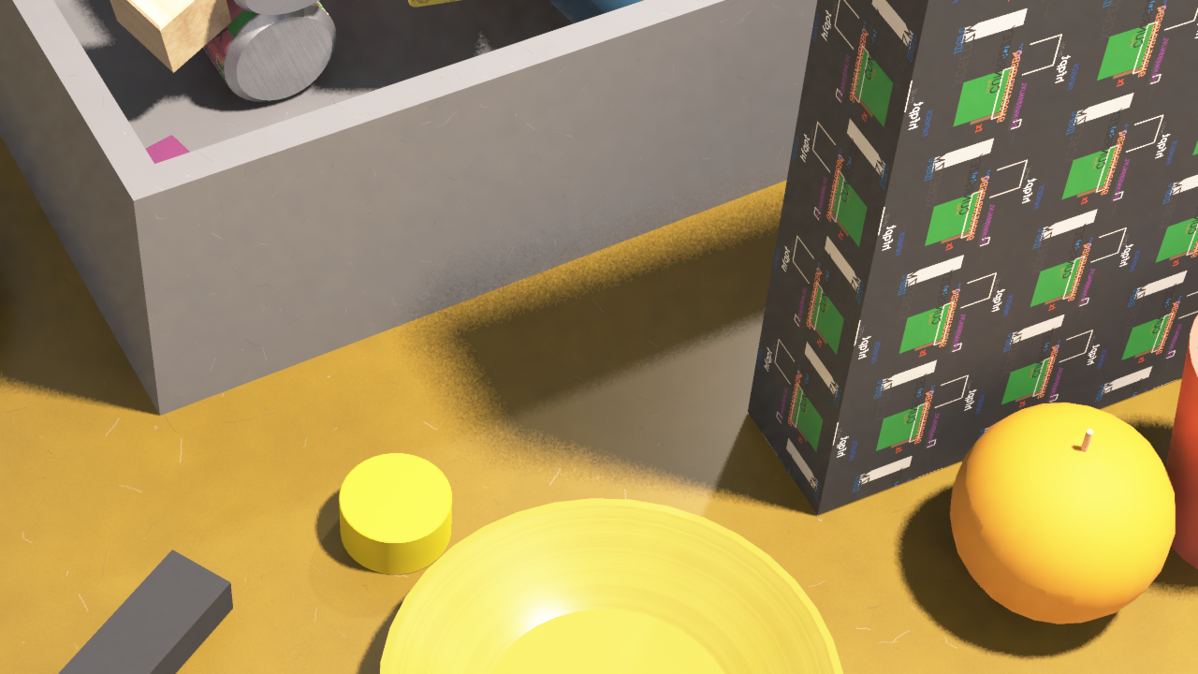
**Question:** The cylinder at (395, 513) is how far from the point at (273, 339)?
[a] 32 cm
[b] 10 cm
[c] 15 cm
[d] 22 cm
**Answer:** [b] 10 cm

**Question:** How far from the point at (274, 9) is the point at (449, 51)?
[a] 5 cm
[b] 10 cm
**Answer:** [b] 10 cm

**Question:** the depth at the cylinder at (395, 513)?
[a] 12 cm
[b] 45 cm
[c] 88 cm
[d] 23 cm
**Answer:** [c] 88 cm

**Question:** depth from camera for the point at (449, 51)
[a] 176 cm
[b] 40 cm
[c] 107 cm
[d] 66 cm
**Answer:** [c] 107 cm

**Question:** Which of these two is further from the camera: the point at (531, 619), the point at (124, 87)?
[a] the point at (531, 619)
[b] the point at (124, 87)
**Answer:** [b] the point at (124, 87)

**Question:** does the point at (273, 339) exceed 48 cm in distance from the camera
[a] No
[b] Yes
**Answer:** [b] Yes

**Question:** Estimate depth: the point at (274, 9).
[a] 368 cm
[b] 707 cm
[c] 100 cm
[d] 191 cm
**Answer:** [c] 100 cm

